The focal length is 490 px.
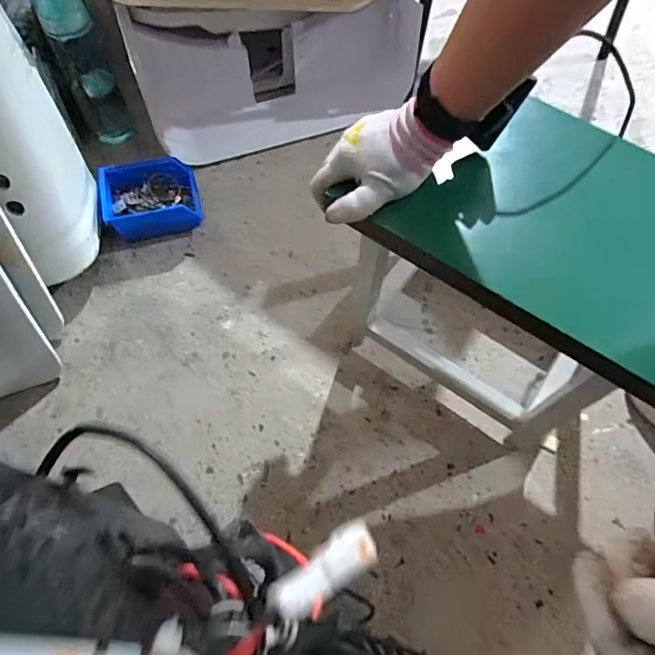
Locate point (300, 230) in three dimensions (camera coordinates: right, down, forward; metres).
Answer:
(-0.044, -0.159, 0.801)

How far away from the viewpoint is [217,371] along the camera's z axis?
2.261ft

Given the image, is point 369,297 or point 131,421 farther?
point 369,297

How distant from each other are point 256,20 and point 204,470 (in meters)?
0.735

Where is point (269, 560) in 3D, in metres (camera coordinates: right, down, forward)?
(-0.047, 0.187, 0.392)

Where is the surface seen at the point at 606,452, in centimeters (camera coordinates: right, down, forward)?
(37.4, 16.8, 65.4)

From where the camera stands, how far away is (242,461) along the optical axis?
631mm

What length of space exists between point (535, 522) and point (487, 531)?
6.3 centimetres

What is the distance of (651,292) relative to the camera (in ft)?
1.551

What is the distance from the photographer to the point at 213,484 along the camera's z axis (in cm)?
61.9

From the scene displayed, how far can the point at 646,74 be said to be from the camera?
1.000m

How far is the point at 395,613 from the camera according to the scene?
543 millimetres

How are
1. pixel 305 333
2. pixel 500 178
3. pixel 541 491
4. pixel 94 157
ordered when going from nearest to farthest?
pixel 500 178
pixel 541 491
pixel 305 333
pixel 94 157

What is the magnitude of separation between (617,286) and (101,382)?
630 millimetres

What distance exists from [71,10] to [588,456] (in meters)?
0.940

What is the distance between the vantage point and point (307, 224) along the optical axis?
2.638 feet

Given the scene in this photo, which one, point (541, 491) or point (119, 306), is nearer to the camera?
point (541, 491)

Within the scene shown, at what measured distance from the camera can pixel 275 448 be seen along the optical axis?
639 mm

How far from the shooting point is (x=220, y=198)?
83.0 cm

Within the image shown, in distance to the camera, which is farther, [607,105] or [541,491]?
[607,105]

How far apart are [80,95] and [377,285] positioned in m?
0.583

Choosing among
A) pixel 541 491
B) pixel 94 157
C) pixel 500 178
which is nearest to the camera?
pixel 500 178

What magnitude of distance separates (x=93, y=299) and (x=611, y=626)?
2.414 ft
